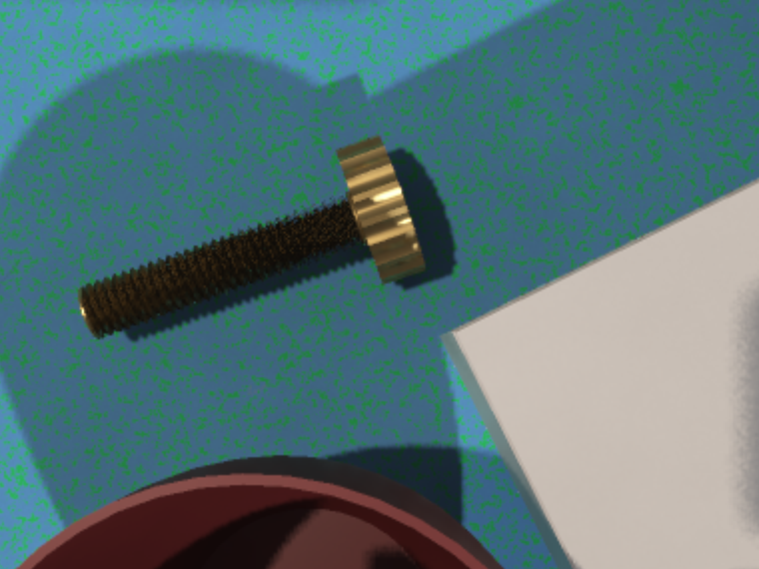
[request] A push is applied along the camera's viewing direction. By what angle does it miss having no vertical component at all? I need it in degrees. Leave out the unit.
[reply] 87
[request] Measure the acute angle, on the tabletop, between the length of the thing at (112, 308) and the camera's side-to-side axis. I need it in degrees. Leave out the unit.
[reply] 19
